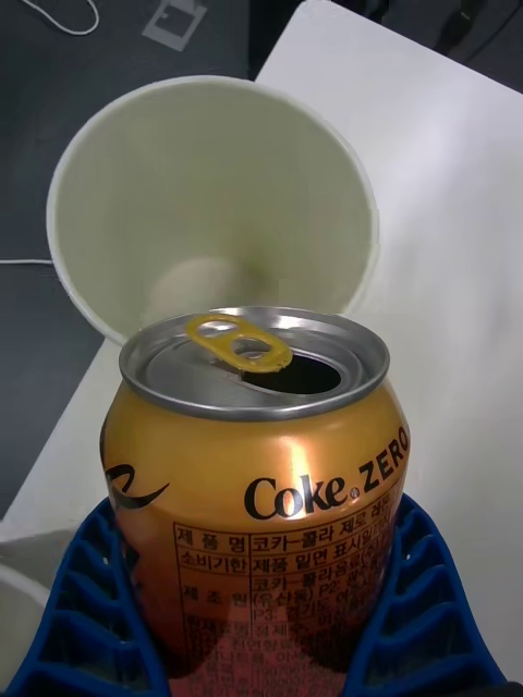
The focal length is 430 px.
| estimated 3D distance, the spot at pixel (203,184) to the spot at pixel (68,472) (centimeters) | 31 |
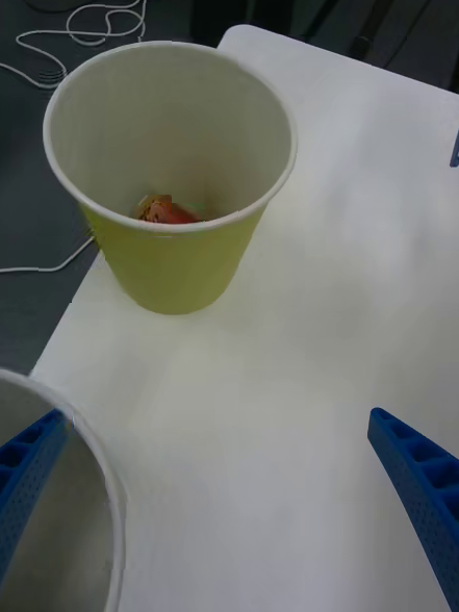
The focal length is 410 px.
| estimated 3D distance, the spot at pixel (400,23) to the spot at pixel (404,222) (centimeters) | 207 |
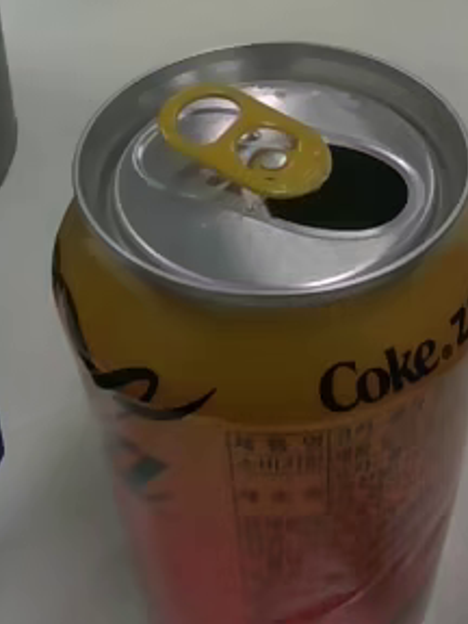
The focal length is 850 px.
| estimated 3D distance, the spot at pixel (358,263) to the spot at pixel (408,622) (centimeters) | 10 |
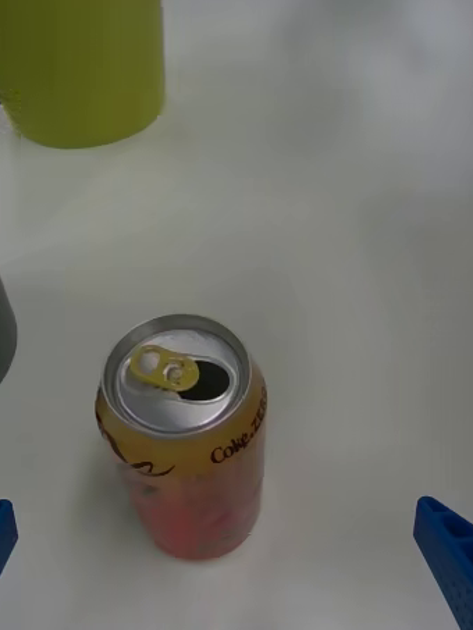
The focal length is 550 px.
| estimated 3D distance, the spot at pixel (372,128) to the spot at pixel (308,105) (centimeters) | 7 |
